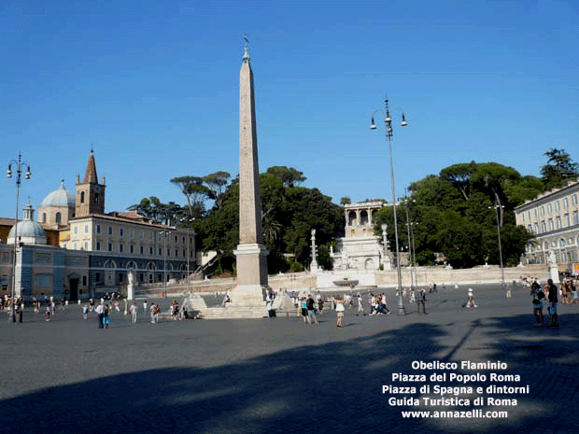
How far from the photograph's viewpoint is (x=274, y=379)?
841 centimetres

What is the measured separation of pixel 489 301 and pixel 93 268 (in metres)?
47.0

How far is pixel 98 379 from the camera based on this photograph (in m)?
9.01

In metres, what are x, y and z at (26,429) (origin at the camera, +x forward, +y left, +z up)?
(5.88, 2.93, -2.37)

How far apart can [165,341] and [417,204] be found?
65453mm

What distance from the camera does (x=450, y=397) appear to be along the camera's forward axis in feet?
22.3

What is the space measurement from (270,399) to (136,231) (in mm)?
66003

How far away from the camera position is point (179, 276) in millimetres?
76562

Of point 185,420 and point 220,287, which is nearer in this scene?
point 185,420

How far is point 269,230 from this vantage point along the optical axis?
236ft

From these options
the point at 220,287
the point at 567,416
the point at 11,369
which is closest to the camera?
the point at 567,416

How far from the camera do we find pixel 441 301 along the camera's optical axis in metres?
32.4

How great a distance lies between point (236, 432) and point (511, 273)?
2044 inches

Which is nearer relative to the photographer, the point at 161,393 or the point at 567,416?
the point at 567,416

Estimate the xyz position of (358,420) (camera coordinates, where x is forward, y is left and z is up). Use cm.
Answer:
(589, -77, -228)

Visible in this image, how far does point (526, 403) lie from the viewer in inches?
249

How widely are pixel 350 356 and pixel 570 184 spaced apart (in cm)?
5550

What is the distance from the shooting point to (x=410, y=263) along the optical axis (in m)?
61.2

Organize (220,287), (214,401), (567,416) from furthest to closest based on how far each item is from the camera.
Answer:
(220,287) > (214,401) > (567,416)

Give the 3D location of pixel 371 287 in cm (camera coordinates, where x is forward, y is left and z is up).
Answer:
(5628, -873, -748)

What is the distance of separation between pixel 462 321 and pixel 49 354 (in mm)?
12566

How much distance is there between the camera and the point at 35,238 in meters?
55.6
